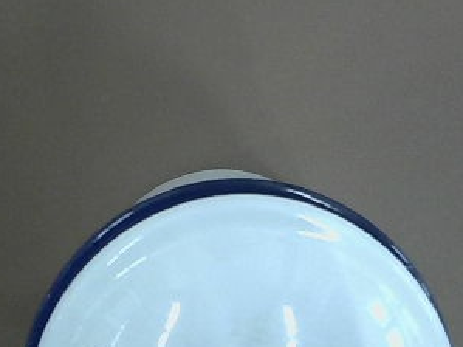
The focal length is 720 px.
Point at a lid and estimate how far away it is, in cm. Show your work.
Location: (245, 319)
Endpoints: (41, 306), (435, 306)
Span in pixels = 435 - 41 = 394 px
Actual span ≈ 9.6 cm
Distance = focal length * actual span / span in pixels = 720 * 9.6 / 394 = 17.5 cm
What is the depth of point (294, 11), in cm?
28.6
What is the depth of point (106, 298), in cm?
16.9
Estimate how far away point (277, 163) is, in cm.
28.4
